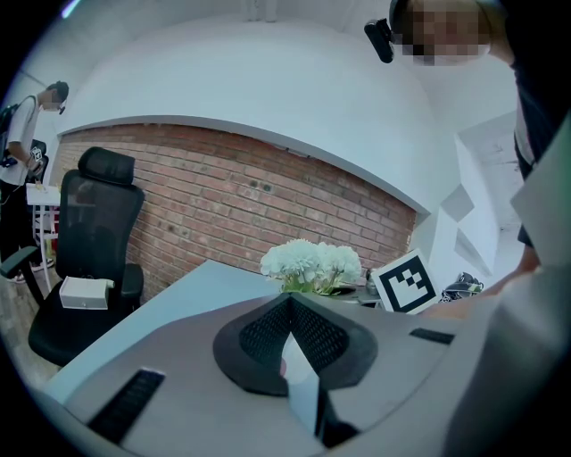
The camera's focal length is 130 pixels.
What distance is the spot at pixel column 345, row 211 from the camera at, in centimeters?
Maybe 73 cm.

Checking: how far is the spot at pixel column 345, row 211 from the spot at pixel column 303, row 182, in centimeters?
It comes to 29 cm.

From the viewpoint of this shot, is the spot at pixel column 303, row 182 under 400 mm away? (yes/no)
No.

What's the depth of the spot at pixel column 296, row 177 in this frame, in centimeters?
Looks like 68 cm.

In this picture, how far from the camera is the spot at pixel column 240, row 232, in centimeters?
That's 66 cm.

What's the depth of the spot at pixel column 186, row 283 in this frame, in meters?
Around 0.38 m.

